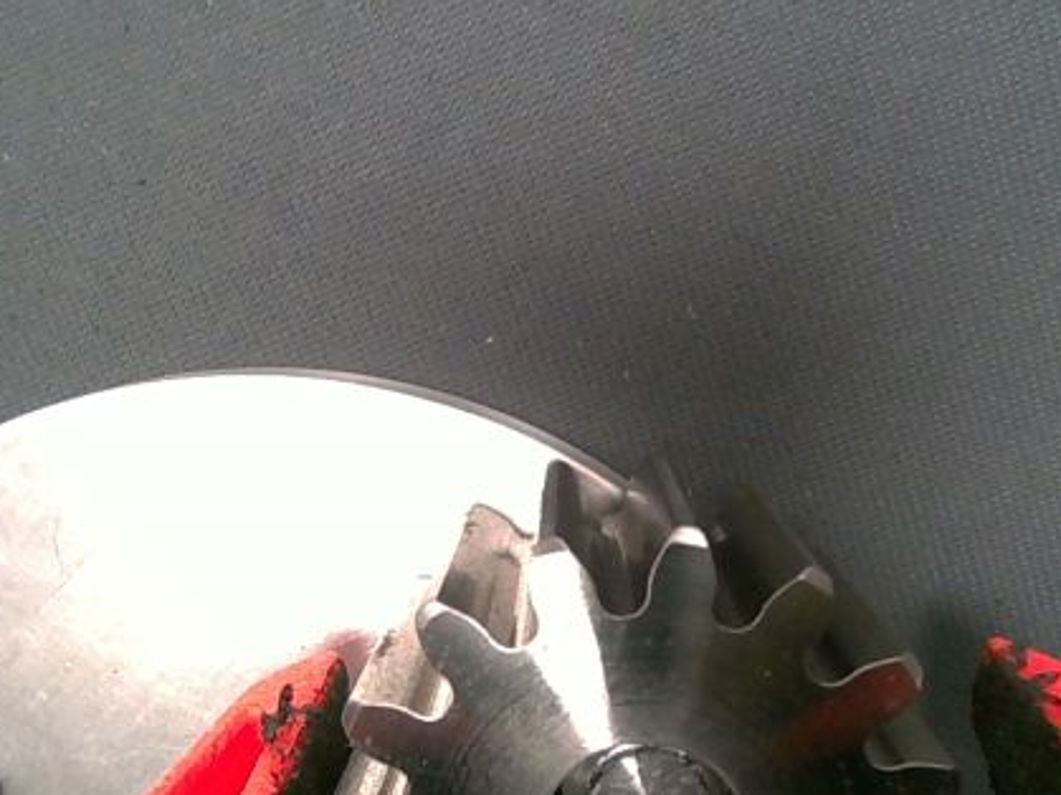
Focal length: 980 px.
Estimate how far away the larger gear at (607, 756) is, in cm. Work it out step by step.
True span ~ 4.8 cm
Endpoints: (355, 750), (952, 766)
Apparent span = sqrt((952 - 355)**2 + (766 - 750)**2) = 597 px
Distance = focal length * true span / apparent span = 980 * 4.8 / 597 = 7.9 cm
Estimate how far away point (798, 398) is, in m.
0.105
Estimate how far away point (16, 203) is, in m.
0.098
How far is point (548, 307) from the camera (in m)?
0.102
